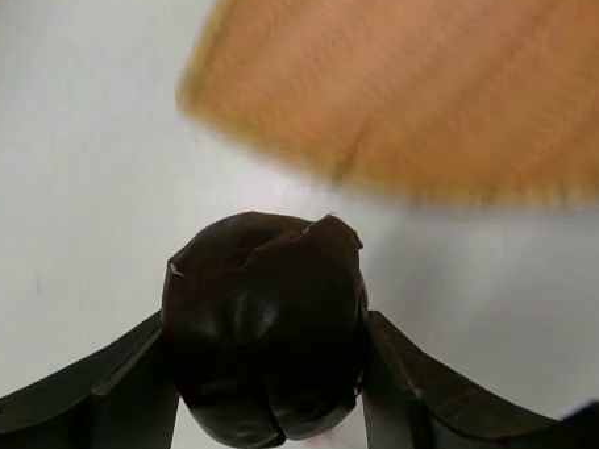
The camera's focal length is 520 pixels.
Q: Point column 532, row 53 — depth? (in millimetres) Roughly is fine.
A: 263 mm
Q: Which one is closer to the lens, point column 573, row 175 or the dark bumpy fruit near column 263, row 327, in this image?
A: the dark bumpy fruit near column 263, row 327
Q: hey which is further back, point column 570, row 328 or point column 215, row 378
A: point column 570, row 328
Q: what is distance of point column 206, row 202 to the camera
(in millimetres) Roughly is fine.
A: 319 mm
